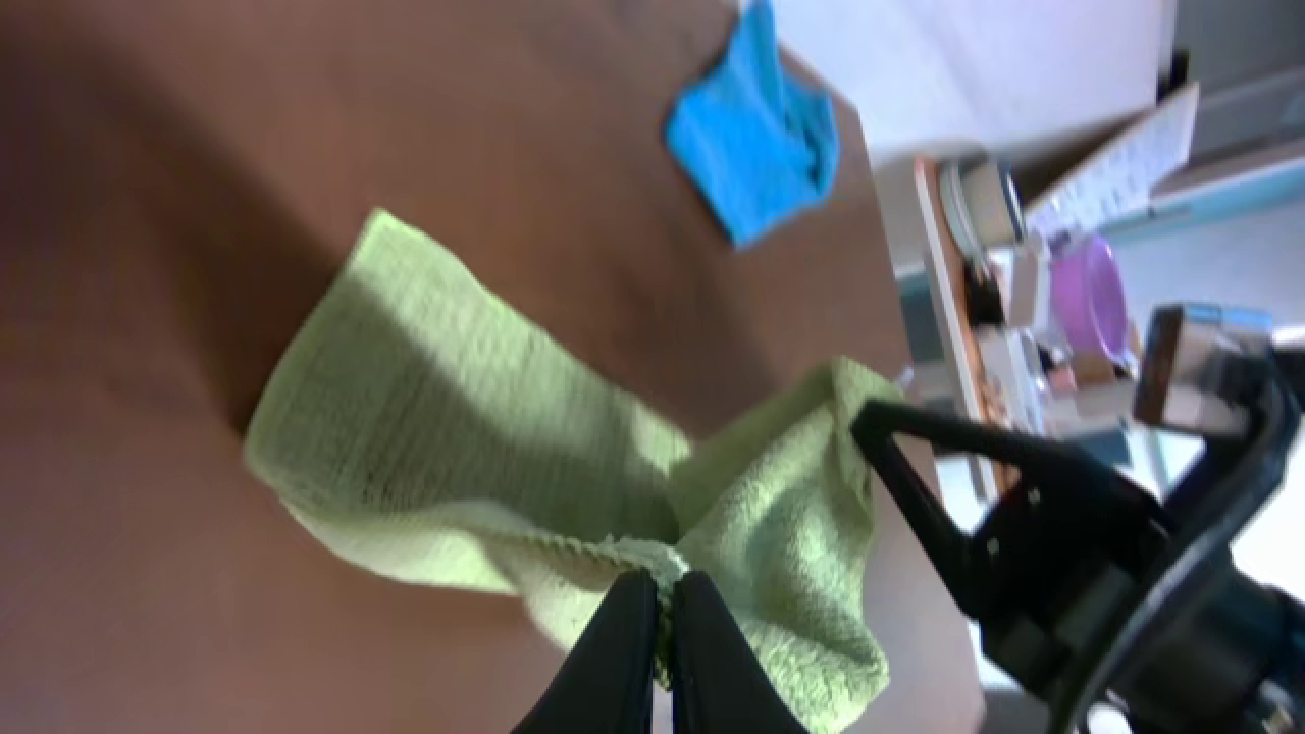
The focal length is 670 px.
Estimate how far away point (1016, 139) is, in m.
1.160
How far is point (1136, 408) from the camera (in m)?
0.227
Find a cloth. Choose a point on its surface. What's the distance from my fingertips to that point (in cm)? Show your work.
Where the fingertips would meet: at (650, 602), depth ≈ 9.5 cm
Cloth: at (749, 131), depth ≈ 53.0 cm
Ahead = object depth - fingertip depth = 53.0 - 9.5 = 43.5 cm
Right of the fingertips ≈ 7.4 cm
Down from the fingertips ≈ -22.3 cm
Straight-line distance = sqrt(ahead^2 + right^2 + down^2) = sqrt(43.5^2 + 7.4^2 + (-22.3)^2) = 49.4 cm
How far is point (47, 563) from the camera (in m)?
0.171
